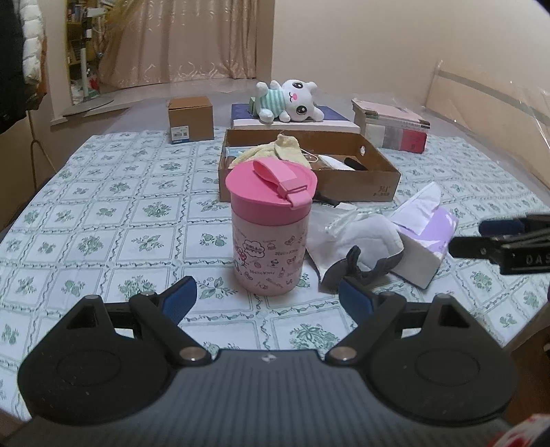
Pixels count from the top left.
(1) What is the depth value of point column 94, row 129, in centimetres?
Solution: Approximately 126.0 centimetres.
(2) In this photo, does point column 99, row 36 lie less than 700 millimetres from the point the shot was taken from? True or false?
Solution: False
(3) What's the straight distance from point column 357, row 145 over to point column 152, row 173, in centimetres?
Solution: Straight line: 49.2 centimetres.
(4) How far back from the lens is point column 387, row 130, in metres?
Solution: It's about 0.689 metres away.
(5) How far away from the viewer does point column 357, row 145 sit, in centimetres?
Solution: I'd say 60.6 centimetres.
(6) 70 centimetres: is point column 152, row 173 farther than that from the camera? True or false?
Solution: False
